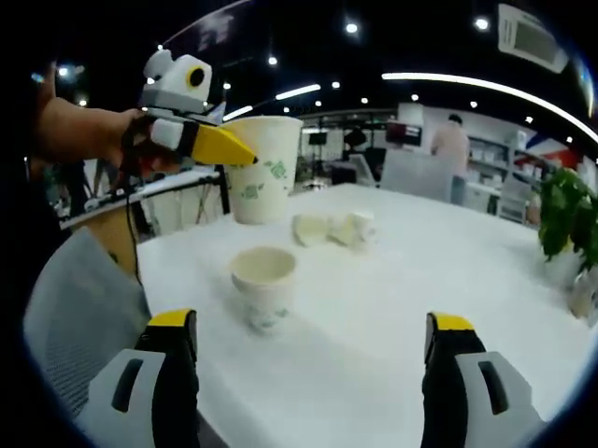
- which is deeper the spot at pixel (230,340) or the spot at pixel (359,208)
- the spot at pixel (359,208)
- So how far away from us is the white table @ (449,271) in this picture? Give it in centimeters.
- about 33.1 centimeters
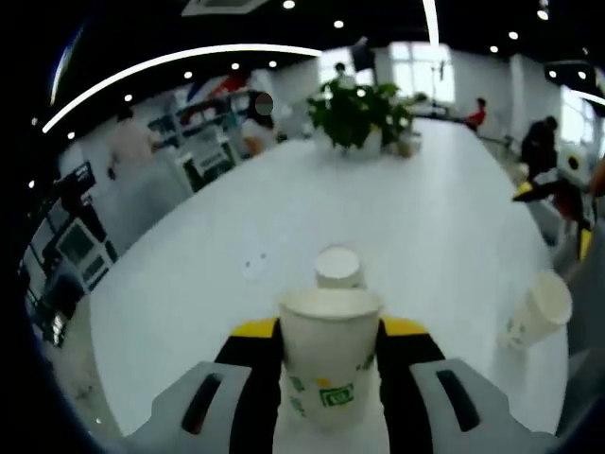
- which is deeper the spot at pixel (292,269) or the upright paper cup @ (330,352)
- the spot at pixel (292,269)
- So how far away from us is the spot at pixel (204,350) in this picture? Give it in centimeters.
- about 22.3 centimeters
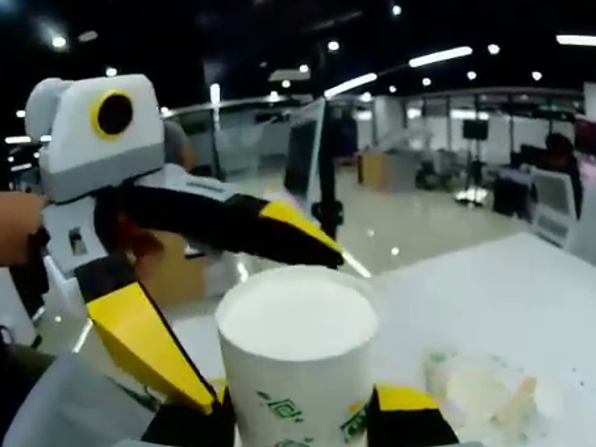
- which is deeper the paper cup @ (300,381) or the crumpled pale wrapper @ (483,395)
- the crumpled pale wrapper
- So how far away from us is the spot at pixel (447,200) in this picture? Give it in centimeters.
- about 460.5 centimeters
